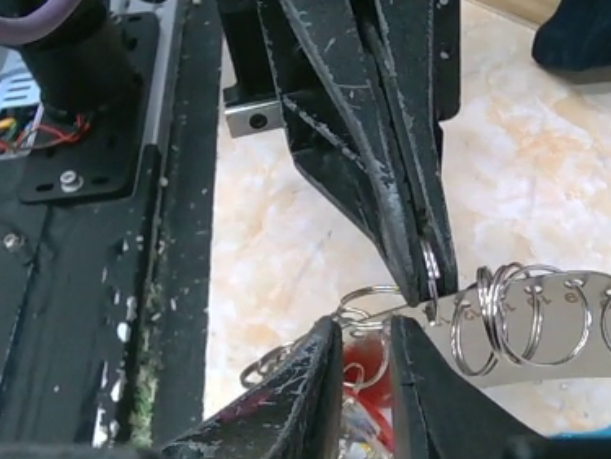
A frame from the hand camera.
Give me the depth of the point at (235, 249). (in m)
0.381 m.

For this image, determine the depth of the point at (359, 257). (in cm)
36.2 cm.

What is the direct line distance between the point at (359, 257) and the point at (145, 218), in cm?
13.8 cm.

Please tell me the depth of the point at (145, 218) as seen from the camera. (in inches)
16.1 in.

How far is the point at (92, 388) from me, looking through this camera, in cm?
33.6 cm.

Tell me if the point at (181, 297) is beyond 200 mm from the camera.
Yes.

